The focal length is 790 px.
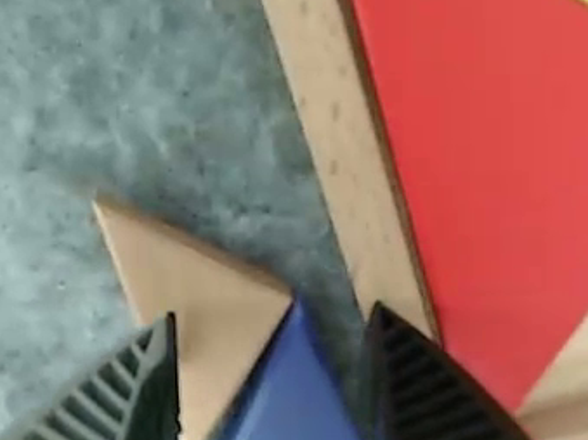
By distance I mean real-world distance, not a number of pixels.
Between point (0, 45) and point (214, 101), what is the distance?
0.031 meters

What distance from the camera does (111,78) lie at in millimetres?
110

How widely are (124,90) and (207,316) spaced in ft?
0.116

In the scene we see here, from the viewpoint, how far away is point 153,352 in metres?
0.108

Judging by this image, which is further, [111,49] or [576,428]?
[576,428]

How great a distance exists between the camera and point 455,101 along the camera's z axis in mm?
105

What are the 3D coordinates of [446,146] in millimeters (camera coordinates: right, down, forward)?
(20, -10, 107)

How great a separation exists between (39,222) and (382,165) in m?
0.052

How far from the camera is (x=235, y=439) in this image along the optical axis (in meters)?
0.123

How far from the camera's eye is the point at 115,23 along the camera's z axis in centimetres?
10.7

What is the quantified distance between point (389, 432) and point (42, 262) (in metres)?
0.059

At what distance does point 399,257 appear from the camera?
0.373 feet

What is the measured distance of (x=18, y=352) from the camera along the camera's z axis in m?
0.125

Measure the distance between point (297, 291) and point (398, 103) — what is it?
0.113ft

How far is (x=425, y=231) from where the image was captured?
0.113 metres

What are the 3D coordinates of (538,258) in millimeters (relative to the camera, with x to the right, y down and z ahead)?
(34, 6, 114)

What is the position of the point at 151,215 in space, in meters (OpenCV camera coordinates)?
(-0.021, -0.001, 0.117)

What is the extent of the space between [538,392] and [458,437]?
4.1 centimetres

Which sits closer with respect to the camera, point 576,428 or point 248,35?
point 248,35

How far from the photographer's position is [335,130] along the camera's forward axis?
107 mm
